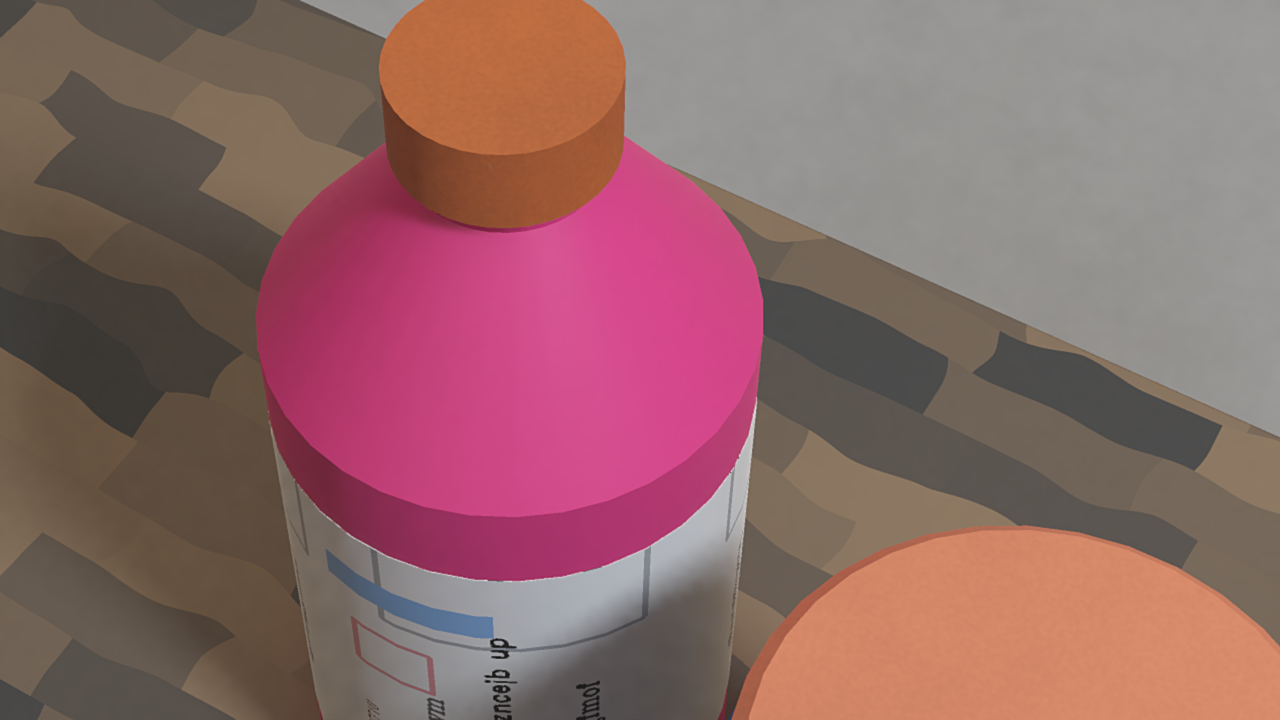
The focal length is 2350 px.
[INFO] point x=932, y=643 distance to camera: 10.8 inches
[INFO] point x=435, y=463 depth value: 11.8 inches
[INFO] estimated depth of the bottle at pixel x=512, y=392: 11.7 inches
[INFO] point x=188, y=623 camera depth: 16.3 inches
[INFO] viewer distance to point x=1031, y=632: 10.8 inches
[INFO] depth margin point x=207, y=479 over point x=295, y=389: 4.9 inches
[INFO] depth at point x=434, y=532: 12.1 inches
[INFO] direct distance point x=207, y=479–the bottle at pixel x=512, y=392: 6.0 inches
